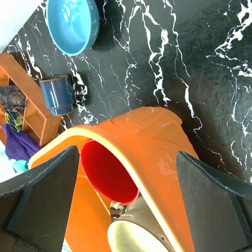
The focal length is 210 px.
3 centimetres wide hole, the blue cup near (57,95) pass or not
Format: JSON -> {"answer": false}
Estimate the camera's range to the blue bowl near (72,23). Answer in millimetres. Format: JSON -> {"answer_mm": 388}
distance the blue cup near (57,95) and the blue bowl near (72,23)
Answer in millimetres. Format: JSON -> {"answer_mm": 145}
